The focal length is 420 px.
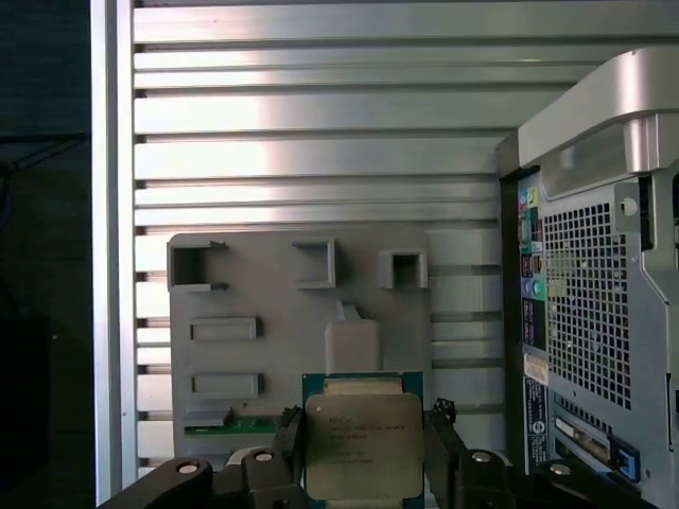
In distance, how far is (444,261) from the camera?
360mm

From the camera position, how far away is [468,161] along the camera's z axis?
36.0cm

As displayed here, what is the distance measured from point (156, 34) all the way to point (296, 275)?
0.24 metres

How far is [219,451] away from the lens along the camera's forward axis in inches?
13.72

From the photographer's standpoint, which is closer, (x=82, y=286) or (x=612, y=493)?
(x=612, y=493)

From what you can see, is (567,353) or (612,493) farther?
(567,353)

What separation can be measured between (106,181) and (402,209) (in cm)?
25.6

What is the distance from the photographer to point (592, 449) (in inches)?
10.89

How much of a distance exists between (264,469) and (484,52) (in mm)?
375

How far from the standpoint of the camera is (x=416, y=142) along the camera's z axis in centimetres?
36.1

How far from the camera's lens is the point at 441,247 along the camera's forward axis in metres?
0.36

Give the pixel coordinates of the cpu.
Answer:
(363,446)

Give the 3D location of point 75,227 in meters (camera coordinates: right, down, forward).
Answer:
(-0.756, -0.095, 1.201)

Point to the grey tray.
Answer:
[266,302]

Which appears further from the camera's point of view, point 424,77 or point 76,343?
point 76,343

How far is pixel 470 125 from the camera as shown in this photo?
0.36 m

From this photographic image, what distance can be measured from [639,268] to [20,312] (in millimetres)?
1459

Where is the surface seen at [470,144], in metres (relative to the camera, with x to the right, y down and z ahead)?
(0.114, -0.099, 0.360)

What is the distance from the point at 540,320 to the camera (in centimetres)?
30.9
